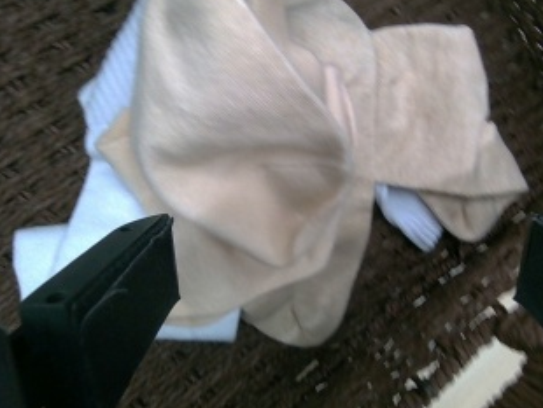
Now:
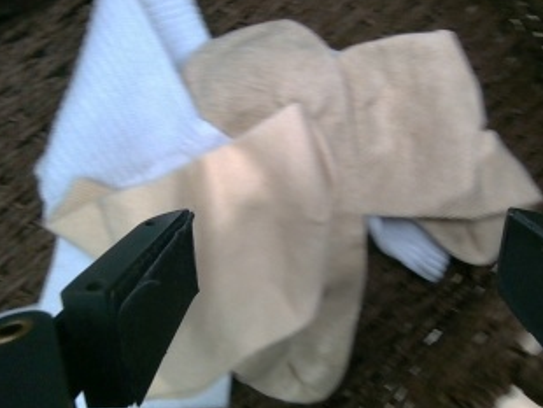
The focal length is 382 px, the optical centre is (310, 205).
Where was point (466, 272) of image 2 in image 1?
[454, 248]
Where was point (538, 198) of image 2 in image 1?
[525, 188]
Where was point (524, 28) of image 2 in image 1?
[526, 39]
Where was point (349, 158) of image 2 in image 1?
[369, 128]
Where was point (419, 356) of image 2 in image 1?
[406, 316]
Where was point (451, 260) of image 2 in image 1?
[443, 233]
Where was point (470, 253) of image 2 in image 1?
[461, 229]
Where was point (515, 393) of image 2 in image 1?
[494, 343]
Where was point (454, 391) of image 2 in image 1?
[441, 340]
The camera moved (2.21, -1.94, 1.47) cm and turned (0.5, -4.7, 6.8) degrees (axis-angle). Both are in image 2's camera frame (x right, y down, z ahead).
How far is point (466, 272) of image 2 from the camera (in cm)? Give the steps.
Match in image 1: (454, 248)
Lens distortion: small
Corrected for the turn = (454, 248) rotated by (-0.5, 4.7, -6.8) degrees = (496, 233)
Disparity in y = 233 - 272 = -39 px
Pixels from centre = 233 - 205 = 28 px
Depth = (focal length * move down - pixels from centre * move ahead) / disparity = (382 * (-1.94) - 28 * 1.47) / (-39) = (-741.08 - 41.16) / (-39) = -782.24 / (-39) = 20.1 cm
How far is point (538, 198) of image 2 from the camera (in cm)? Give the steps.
Match in image 1: (525, 188)
Lens distortion: small
Corrected for the turn = (525, 188) rotated by (-0.5, 4.7, -6.8) degrees = (565, 162)
Disparity in y = 162 - 198 = -36 px
Pixels from centre = 162 - 205 = -43 px
Depth = (focal length * move down - pixels from centre * move ahead) / disparity = (382 * (-1.94) - (-43) * 1.47) / (-36) = (-741.08 - (-63.21)) / (-36) = -677.87 / (-36) = 18.8 cm
